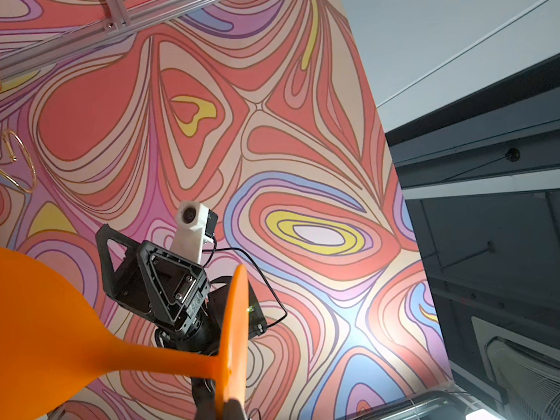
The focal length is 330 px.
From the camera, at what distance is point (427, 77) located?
7.762 feet

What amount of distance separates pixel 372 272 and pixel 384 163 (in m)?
0.239

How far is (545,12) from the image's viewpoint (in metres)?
1.675

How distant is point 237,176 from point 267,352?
40.2 centimetres

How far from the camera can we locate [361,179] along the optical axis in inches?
32.97

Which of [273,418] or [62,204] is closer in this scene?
[62,204]

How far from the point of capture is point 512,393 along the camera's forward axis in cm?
254.3

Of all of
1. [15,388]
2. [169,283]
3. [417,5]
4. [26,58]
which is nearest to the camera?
[15,388]

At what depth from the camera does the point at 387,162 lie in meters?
0.850

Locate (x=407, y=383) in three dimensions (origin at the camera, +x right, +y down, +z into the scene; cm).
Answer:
(30.5, 40.3, 87.6)

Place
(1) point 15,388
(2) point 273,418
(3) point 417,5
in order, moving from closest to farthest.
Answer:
(1) point 15,388 < (2) point 273,418 < (3) point 417,5

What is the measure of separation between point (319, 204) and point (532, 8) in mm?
1507

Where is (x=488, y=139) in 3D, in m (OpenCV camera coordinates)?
(1.459, -0.458, 2.824)

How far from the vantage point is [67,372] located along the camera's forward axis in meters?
0.112

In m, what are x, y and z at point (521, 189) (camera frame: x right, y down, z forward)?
(1.190, -0.083, 1.996)

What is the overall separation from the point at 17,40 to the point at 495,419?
4.020 feet

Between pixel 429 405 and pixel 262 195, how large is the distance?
0.622 m

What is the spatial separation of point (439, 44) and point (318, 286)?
188.0cm

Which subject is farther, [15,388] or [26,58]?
[26,58]

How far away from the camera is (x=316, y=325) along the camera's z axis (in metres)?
0.820

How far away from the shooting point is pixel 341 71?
0.835 meters

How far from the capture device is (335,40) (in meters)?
0.835
